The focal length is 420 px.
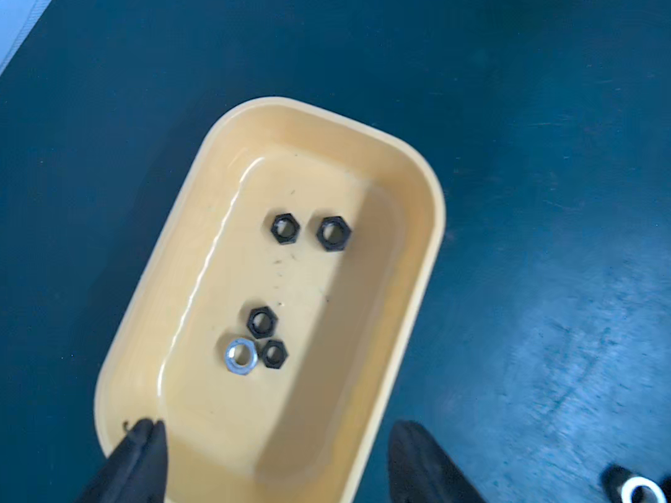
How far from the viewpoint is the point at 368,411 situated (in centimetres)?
26.4

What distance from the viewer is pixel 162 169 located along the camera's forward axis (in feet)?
1.08

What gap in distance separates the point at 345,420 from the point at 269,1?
32.6cm

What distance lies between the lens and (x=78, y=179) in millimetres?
328

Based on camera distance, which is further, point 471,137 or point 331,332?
point 471,137

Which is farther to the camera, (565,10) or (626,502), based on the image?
(565,10)

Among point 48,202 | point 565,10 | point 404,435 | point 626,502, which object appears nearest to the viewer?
point 404,435

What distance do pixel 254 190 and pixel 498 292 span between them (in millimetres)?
195

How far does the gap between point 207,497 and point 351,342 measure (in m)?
0.13

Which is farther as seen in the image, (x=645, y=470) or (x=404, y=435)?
(x=645, y=470)

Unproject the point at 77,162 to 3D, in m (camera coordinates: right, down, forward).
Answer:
(-0.224, -0.072, 0.329)

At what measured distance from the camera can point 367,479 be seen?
0.31 meters

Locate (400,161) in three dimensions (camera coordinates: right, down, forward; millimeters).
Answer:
(41, -57, 279)

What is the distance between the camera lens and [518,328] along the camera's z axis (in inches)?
12.69

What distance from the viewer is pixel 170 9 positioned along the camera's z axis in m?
0.35

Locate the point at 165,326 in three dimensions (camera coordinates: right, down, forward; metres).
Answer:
(-0.128, 0.052, 0.303)

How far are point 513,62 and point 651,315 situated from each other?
0.20m

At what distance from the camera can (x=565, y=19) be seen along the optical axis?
349 mm

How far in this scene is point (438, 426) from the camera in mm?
314

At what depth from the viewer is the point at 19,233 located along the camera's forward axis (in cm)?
32.2

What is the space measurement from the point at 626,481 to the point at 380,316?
0.17 metres

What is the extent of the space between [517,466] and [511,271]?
0.400 feet

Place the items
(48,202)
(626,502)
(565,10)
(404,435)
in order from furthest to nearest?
(565,10)
(48,202)
(626,502)
(404,435)
